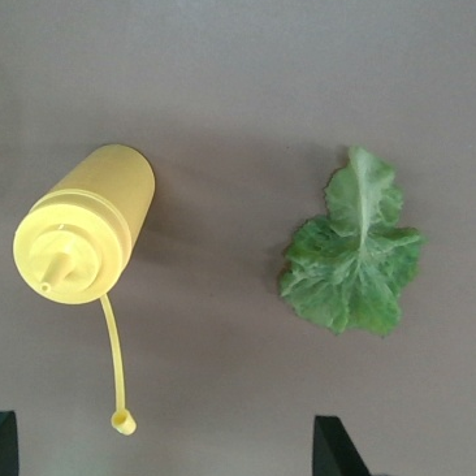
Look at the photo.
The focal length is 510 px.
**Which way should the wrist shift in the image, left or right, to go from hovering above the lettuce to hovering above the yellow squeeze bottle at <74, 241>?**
left

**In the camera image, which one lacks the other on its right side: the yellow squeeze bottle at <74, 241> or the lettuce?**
the lettuce

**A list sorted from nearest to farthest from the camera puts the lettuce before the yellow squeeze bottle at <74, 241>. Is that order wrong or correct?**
wrong

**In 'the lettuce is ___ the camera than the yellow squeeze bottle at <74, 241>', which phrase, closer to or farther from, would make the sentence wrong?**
closer to

